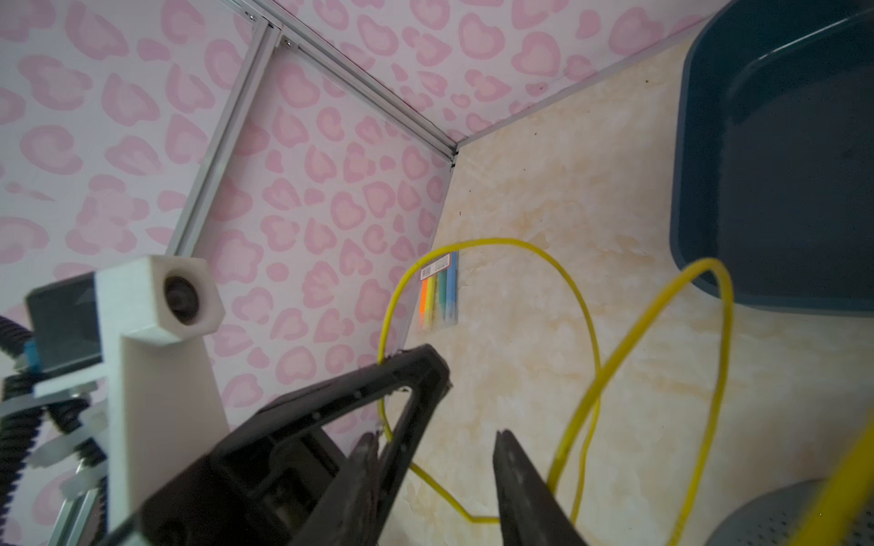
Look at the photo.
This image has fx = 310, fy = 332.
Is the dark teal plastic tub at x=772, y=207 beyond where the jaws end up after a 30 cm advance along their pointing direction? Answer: Nope.
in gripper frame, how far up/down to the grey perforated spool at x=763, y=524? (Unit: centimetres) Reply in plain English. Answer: In the gripper's own frame, the vertical correction needed to align with the grey perforated spool at x=763, y=524 is 9.2 cm down.
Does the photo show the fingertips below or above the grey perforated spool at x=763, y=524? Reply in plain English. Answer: In the photo, the fingertips are above the grey perforated spool at x=763, y=524.
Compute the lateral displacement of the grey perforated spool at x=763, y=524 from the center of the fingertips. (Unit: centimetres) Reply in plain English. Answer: The lateral shift required before the jaws line up with the grey perforated spool at x=763, y=524 is 17.2 cm to the right.
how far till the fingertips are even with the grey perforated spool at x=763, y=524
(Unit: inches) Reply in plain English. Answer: Along the gripper's pointing direction, the grey perforated spool at x=763, y=524 lies ahead of the fingertips by 0.9 in.
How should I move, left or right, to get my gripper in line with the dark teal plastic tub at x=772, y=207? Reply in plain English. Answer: To reach the dark teal plastic tub at x=772, y=207, the hand has to go right.
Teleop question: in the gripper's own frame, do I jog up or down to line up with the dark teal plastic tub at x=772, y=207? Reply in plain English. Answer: To aim directly at the dark teal plastic tub at x=772, y=207, the end effector must shift, in its own frame, up.
